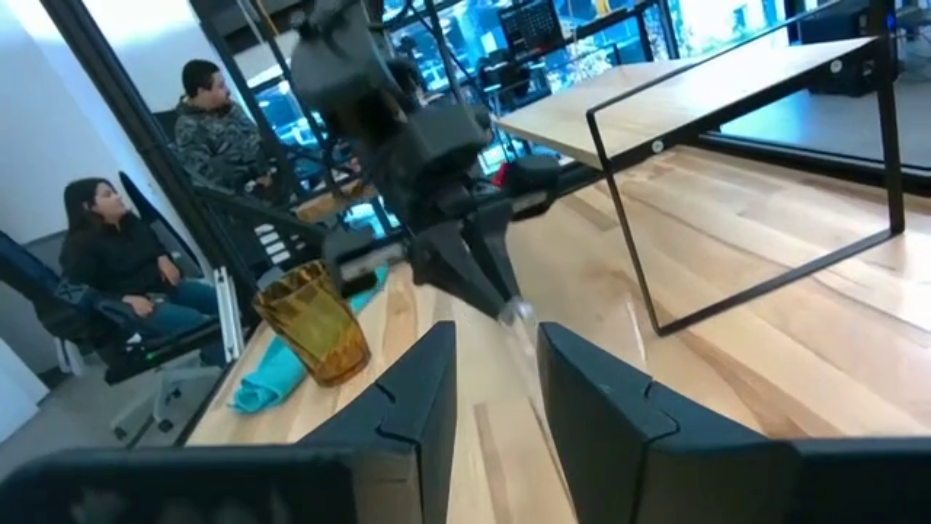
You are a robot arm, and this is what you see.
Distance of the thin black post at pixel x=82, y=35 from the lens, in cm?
61.9 cm

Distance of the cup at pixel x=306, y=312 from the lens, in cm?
45.9 cm

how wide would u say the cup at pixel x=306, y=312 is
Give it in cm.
6.7 cm

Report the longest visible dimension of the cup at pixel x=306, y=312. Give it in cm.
12.7 cm

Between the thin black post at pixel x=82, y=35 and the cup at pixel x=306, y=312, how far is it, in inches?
20.4 in

